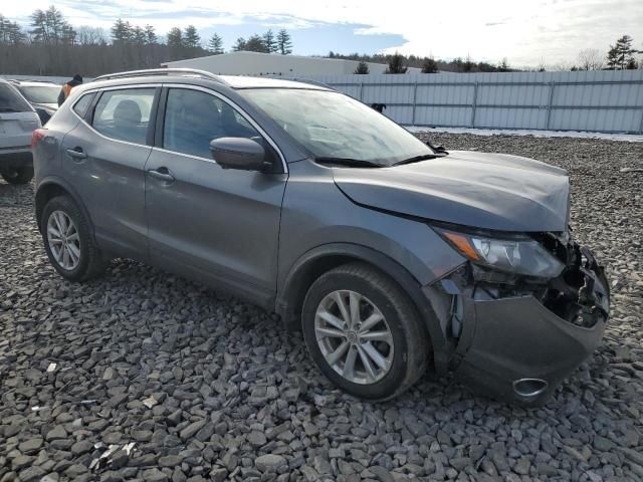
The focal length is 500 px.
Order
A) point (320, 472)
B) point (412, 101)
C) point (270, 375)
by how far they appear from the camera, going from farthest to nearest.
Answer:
point (412, 101)
point (270, 375)
point (320, 472)

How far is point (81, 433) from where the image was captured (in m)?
2.51

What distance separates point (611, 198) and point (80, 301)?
24.9 ft

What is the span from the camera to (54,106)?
38.1ft

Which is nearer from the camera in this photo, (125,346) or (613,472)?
(613,472)

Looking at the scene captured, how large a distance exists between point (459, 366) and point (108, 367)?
6.90ft

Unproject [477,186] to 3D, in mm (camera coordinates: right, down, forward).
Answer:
(823, -289, 2654)

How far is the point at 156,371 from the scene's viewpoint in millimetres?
3074

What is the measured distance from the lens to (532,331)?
2.31 m

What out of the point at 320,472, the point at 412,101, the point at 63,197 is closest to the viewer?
the point at 320,472

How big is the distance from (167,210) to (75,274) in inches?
56.0

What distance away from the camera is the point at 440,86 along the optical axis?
74.5ft

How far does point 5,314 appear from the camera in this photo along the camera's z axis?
3803mm

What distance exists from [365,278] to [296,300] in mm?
538

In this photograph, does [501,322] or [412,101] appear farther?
[412,101]

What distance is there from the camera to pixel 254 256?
9.85 ft

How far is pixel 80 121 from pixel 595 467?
4245mm

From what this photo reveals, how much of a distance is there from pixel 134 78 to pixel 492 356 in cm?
328

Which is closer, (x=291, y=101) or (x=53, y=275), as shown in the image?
(x=291, y=101)

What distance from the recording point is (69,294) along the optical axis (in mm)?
4156

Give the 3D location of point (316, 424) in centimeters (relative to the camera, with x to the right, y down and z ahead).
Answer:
(-2, 95, 262)

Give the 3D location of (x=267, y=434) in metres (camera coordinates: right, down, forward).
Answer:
(-0.27, 0.98, 2.54)

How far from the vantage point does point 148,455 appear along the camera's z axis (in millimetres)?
2365
